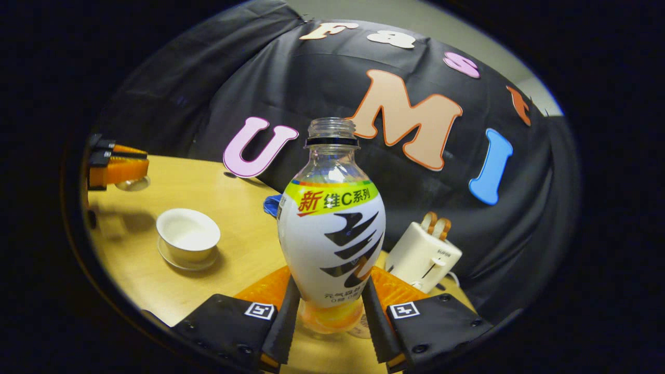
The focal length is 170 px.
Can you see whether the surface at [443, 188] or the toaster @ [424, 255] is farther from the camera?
The surface at [443, 188] is further.
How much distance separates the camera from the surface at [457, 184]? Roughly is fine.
It's about 52 cm away.
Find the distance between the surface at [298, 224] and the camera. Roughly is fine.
It's 8 cm away.
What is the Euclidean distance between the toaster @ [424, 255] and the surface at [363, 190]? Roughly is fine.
Estimated: 35 cm.
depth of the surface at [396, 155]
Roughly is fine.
57 cm, roughly.
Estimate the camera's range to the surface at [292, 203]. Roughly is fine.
Looks like 8 cm.
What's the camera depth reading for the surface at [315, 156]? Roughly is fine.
9 cm.
